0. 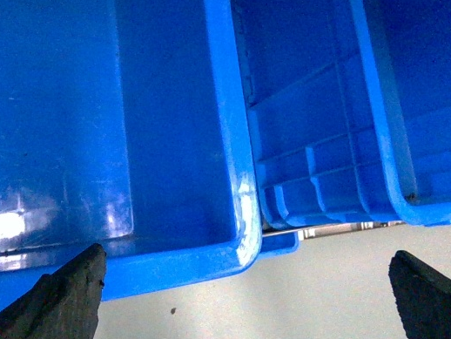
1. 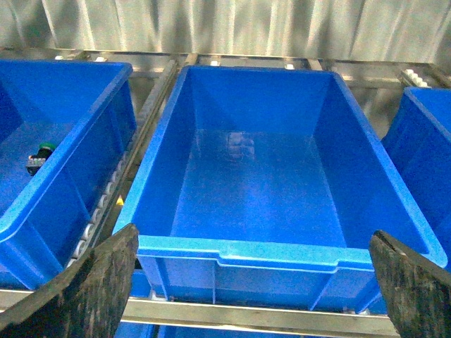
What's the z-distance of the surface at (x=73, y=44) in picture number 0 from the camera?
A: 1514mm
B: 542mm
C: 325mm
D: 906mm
C: 325mm

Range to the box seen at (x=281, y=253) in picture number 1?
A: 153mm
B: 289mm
B: 289mm

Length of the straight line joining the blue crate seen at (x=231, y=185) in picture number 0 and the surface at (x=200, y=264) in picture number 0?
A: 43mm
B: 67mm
A: 43mm

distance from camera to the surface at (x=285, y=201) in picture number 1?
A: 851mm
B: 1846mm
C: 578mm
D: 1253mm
C: 578mm

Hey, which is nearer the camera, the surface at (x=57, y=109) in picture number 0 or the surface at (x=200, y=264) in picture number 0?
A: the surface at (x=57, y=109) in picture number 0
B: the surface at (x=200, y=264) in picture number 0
B: the surface at (x=200, y=264) in picture number 0

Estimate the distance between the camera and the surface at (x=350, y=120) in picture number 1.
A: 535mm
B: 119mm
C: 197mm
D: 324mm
A: 535mm

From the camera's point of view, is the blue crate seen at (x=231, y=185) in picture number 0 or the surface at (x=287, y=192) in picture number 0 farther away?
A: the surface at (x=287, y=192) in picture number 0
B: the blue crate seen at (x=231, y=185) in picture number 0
A: the surface at (x=287, y=192) in picture number 0

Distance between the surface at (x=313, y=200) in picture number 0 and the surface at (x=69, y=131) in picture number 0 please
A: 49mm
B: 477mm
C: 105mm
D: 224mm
D: 224mm

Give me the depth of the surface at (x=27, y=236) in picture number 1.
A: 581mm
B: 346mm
B: 346mm

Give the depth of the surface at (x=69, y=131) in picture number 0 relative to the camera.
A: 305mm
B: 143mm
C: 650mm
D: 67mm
A: 305mm

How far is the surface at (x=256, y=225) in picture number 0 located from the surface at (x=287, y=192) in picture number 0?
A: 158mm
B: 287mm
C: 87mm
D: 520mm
A: 158mm

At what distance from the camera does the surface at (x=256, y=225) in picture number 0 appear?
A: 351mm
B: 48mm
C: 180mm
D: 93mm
C: 180mm

